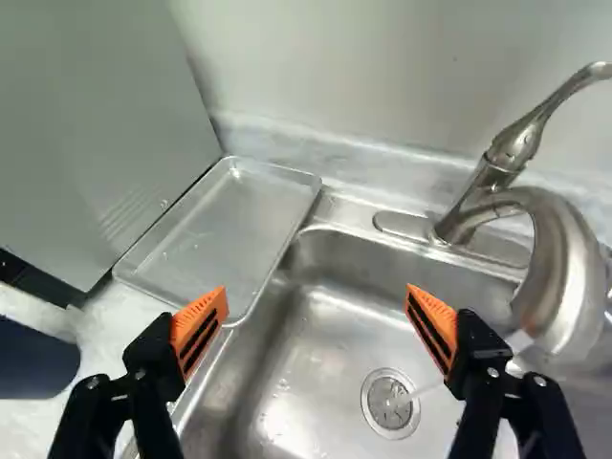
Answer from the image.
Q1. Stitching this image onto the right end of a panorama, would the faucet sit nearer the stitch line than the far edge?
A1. no

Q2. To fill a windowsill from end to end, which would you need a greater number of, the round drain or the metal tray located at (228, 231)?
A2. the round drain

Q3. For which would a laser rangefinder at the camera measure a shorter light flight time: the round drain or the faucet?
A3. the faucet

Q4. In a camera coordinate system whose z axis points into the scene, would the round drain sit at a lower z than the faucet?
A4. no

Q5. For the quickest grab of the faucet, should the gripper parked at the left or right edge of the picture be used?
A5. right

